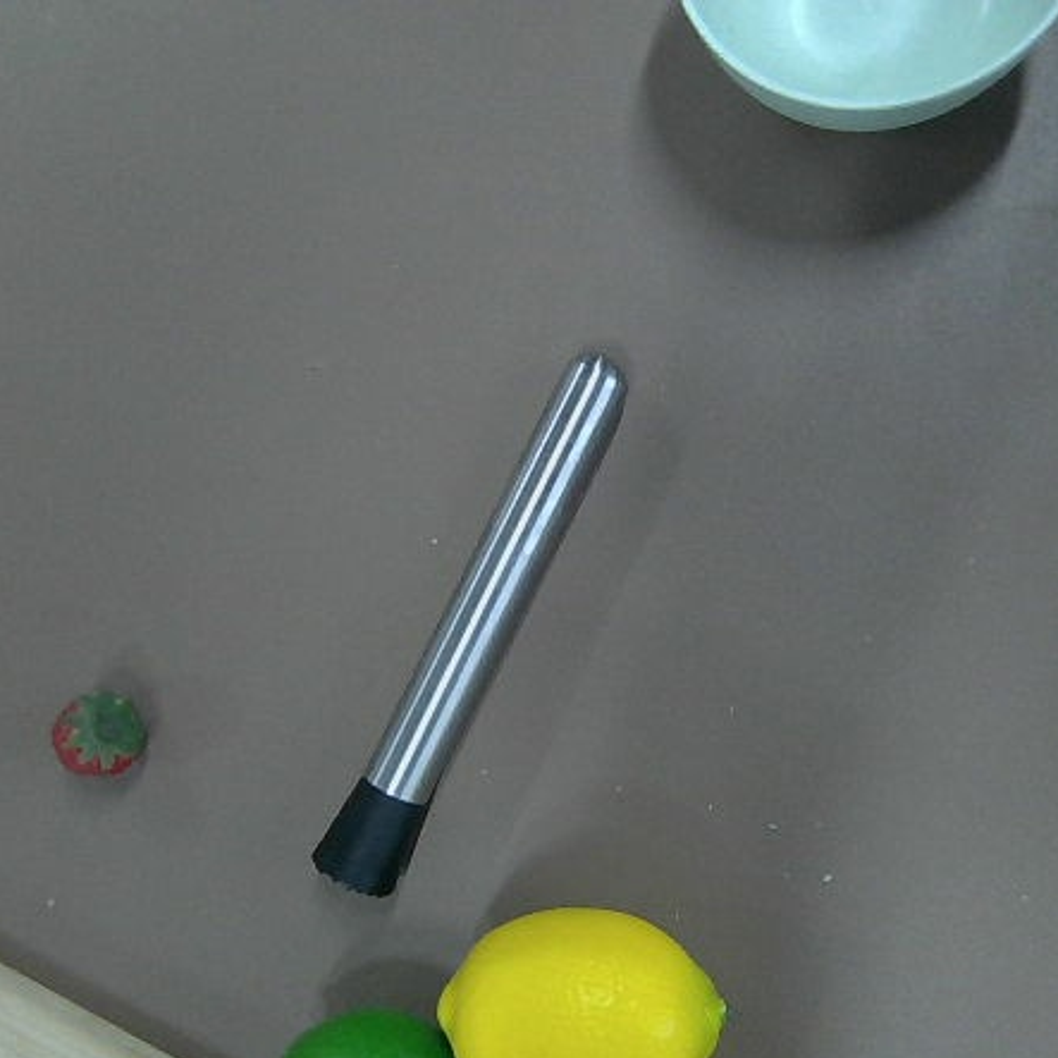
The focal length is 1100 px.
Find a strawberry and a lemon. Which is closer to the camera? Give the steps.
Strawberry: at (99, 729), depth ~ 41.1 cm
Lemon: at (576, 1013), depth ~ 33.5 cm
Comparison: 33.5 < 41.1
Answer: lemon
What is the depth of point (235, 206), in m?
0.445
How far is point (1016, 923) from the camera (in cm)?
36.4
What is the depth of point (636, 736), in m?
0.394
